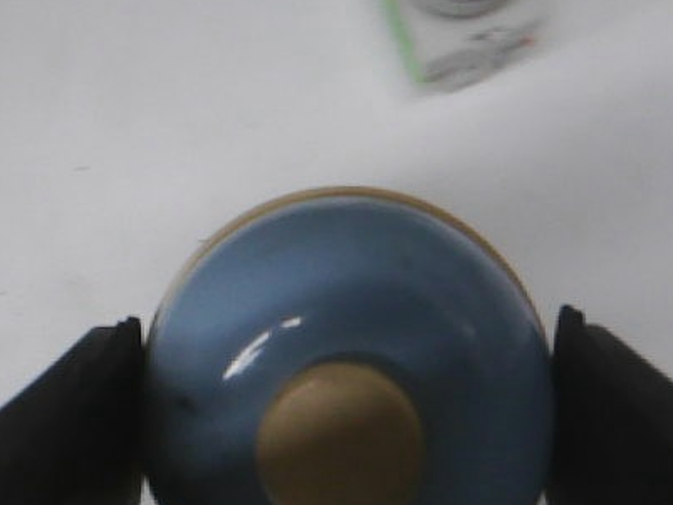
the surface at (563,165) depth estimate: 22 centimeters.
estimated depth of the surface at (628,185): 22 centimeters.
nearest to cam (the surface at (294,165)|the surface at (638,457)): The surface at (638,457).
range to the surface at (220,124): 22 centimeters.
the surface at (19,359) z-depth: 22 centimeters.
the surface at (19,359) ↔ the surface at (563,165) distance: 15 centimeters.
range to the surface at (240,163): 22 centimeters.
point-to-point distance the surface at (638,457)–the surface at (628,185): 14 centimeters.
